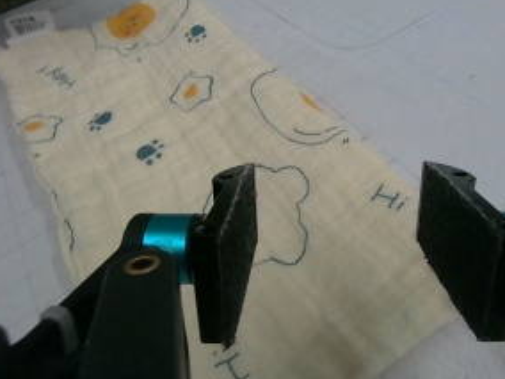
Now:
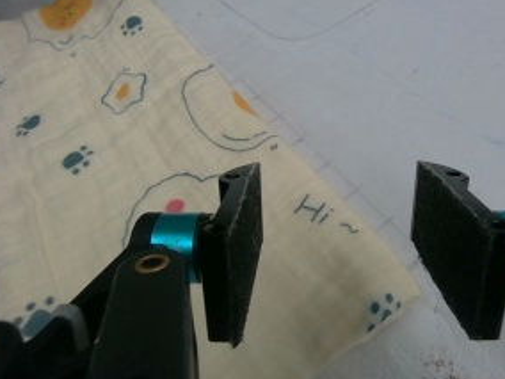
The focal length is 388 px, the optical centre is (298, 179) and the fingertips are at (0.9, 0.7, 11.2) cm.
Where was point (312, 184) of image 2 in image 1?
[385, 174]
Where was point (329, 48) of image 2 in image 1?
[387, 56]
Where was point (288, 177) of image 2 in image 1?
[362, 167]
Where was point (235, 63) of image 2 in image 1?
[295, 68]
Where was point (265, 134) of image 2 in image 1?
[337, 128]
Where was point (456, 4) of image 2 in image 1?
[504, 18]
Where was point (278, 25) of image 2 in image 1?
[335, 35]
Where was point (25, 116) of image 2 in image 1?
[97, 113]
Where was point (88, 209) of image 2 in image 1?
[163, 196]
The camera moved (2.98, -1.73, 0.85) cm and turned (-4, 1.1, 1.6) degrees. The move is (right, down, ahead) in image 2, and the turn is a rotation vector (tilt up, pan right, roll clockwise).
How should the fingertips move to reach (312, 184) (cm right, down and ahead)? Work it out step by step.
Match in image 1: (385, 174)
Lens distortion: small
Corrected for the turn = (385, 174) rotated by (4, -1.1, -1.6) degrees = (377, 145)
Shift in x = 377 − 312 = 65 px
Pixels from centre = 377 − 298 = 79 px
Depth = (focal length × move right − pixels from centre × move ahead) ÷ shift = (388 × 2.98 − 79 × 0.85) ÷ 65 = (1156.24 − 67.15) ÷ 65 = 1089.09 ÷ 65 = 16.8 cm
Right of the camera = (x − centre x) × depth ÷ focal length = (312 − 298) × 16.8 ÷ 388 = 0.6 cm
Down from the camera = (y − centre y) × depth ÷ focal length = (184 − 179) × 16.8 ÷ 388 = 0.2 cm
From the fingertips = (right, down, depth) − fingertips = (0.6, 0.2, 16.8) − (0.9, 0.7, 11.2) = (-0.3, -0.5, 5.6) cm
Would closing now pinch that exact spot? no
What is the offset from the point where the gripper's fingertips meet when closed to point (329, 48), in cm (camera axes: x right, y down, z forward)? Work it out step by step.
Match in image 1: (387, 56)
Lens distortion: small
Corrected for the turn = (387, 56) rotated by (4, -1.1, -1.6) degrees = (377, 24)
Shift in x = 377 − 329 = 48 px
Pixels from centre = 377 − 298 = 79 px
Depth = (focal length × move right − pixels from centre × move ahead) ÷ shift = (388 × 2.98 − 79 × 0.85) ÷ 48 = (1156.24 − 67.15) ÷ 48 = 1089.09 ÷ 48 = 22.7 cm
Right of the camera = (x − centre x) × depth ÷ focal length = (329 − 298) × 22.7 ÷ 388 = 1.8 cm
Down from the camera = (y − centre y) × depth ÷ focal length = (48 − 179) × 22.7 ÷ 388 = -7.7 cm
From the fingertips = (right, down, depth) − fingertips = (1.8, -7.7, 22.7) − (0.9, 0.7, 11.2) = (0.9, -8.4, 11.5) cm
Would closing now pinch that exact spot? no
